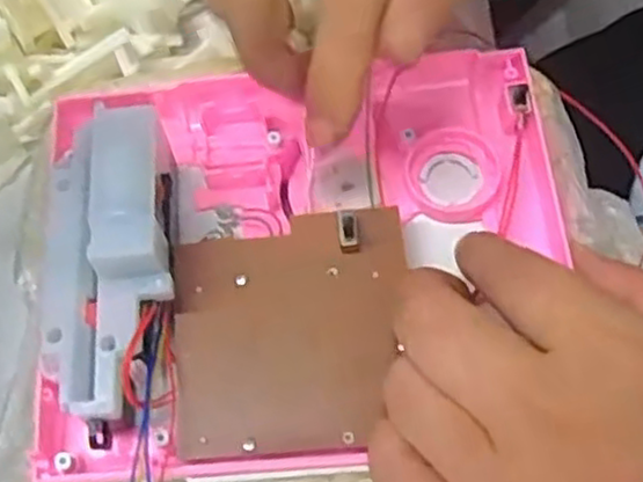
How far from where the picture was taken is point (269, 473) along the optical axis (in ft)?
0.746

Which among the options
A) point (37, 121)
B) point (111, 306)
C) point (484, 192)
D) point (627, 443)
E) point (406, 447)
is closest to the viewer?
point (627, 443)

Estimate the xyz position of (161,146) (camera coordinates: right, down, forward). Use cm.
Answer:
(-4.9, -2.9, 24.3)

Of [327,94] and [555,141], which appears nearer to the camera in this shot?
[327,94]

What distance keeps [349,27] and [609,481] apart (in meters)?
0.132

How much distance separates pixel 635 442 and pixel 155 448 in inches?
4.99

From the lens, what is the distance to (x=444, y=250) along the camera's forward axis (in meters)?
0.264

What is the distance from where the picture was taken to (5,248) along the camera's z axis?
11.68 inches

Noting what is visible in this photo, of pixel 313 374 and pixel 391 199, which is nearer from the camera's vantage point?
pixel 313 374

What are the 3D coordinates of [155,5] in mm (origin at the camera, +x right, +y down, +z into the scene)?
(-64, -92, 311)

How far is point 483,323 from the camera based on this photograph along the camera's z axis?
0.658 ft

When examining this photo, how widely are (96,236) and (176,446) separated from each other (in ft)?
0.211

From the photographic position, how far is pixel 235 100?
28.0cm

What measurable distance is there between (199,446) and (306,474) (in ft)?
0.104

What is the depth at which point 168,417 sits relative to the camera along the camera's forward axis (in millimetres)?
233

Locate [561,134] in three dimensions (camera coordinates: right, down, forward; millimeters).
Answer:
(80, -36, 275)

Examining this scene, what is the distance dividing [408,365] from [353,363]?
3.6cm

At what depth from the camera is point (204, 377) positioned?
0.241 meters

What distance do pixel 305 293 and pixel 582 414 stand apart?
96mm

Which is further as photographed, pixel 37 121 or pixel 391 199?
pixel 37 121

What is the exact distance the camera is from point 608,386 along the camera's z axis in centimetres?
18.1

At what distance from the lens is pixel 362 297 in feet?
0.818

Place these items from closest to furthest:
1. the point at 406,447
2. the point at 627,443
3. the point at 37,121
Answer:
the point at 627,443 < the point at 406,447 < the point at 37,121
